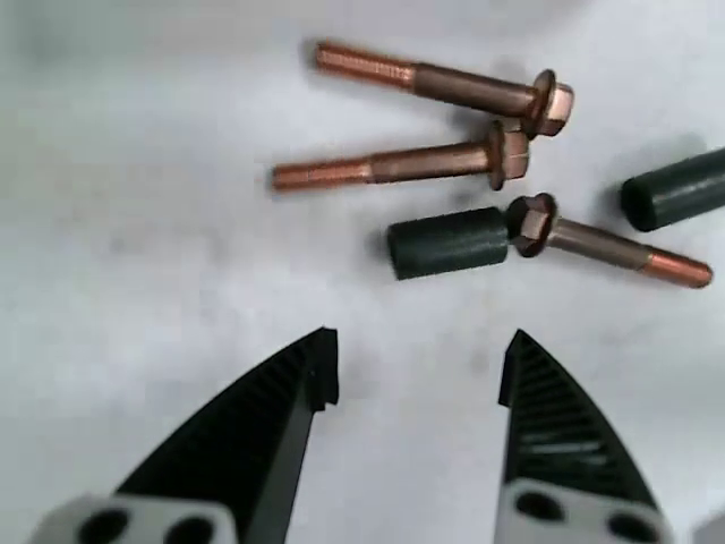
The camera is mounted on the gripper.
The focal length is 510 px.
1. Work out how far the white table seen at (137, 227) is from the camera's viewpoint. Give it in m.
0.162 m.
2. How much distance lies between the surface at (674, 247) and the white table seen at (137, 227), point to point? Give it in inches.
7.0 in.
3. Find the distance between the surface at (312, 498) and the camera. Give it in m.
0.186 m.
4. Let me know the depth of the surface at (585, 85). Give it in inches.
6.4 in.
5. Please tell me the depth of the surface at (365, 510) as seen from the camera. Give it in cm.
18.9 cm.
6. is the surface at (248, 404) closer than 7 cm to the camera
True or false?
False.
